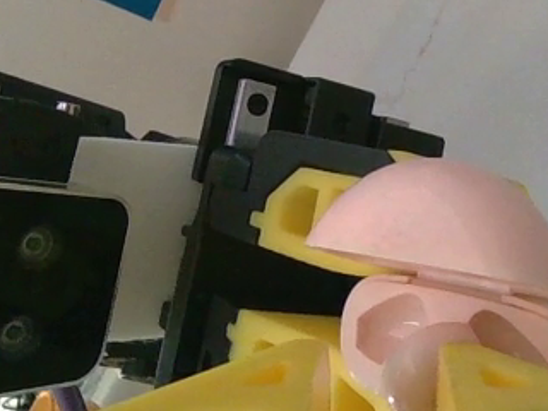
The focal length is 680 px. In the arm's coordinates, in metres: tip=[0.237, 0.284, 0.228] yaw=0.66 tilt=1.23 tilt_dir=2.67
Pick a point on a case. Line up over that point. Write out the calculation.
Case: at (516, 322)
Going straight down, the gripper lands at: (400, 373)
Offset right in the picture ≈ 0.011 m
Offset up in the picture ≈ 0.006 m
Picture right, in the arm's axes = (cos(yaw), sin(yaw)) = (cos(0.66), sin(0.66)) = (0.790, 0.613)
Picture up, in the arm's axes = (-sin(yaw), cos(yaw)) = (-0.613, 0.790)
Move = offset right * picture right + offset up * picture up = 0.011 * (0.790, 0.613) + 0.006 * (-0.613, 0.790) = (0.005, 0.011) m
New position = tip + move = (0.237, 0.284) + (0.005, 0.011) = (0.242, 0.295) m
Length of the move = sqrt(0.005^2 + 0.011^2) = 0.012 m
Lined up to begin with (within 0.02 m)? 0.012 < 0.02, so yes
